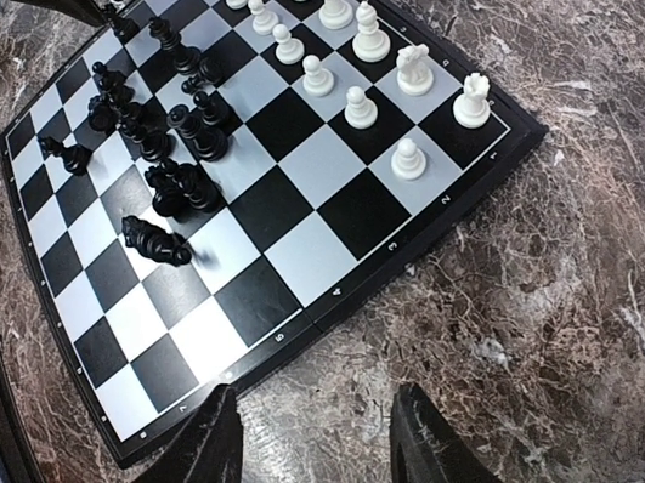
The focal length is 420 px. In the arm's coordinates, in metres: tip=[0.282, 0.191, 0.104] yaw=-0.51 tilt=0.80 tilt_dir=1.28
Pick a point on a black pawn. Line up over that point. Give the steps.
Black pawn: at (75, 155)
Going straight down, the gripper lands at: (362, 368)
Error right in the image ≈ -0.172 m
Error up in the image ≈ 0.117 m
Image right, in the arm's axes = (cos(yaw), sin(yaw)) = (cos(-0.51), sin(-0.51)) = (0.873, -0.488)
Image up, in the arm's axes = (-sin(yaw), cos(yaw)) = (0.488, 0.873)
Move = error right * image right + error up * image up = -0.172 * (0.873, -0.488) + 0.117 * (0.488, 0.873) = (-0.093, 0.186) m
New position = tip + move = (0.282, 0.191) + (-0.093, 0.186) = (0.189, 0.377) m
Length of the move = sqrt((-0.093)^2 + 0.186^2) = 0.208 m
Lined up before the move (within 0.02 m)? 0.208 >= 0.02, so no
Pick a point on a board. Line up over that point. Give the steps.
Board: at (316, 225)
Going straight down, the gripper lands at: (362, 368)
Error right in the image ≈ -0.018 m
Error up in the image ≈ 0.067 m
Image right, in the arm's axes = (cos(yaw), sin(yaw)) = (cos(-0.51), sin(-0.51)) = (0.873, -0.488)
Image up, in the arm's axes = (-sin(yaw), cos(yaw)) = (0.488, 0.873)
Move = error right * image right + error up * image up = -0.018 * (0.873, -0.488) + 0.067 * (0.488, 0.873) = (0.017, 0.067) m
New position = tip + move = (0.282, 0.191) + (0.017, 0.067) = (0.299, 0.258) m
Length of the move = sqrt(0.017^2 + 0.067^2) = 0.069 m
Lined up before the move (within 0.02 m)? 0.069 >= 0.02, so no
